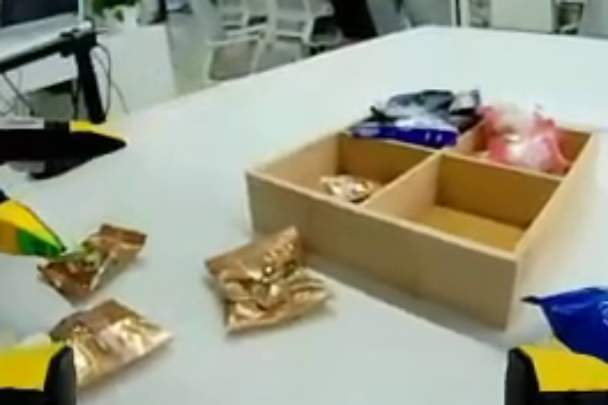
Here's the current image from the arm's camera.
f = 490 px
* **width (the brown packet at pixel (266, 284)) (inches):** 2.1
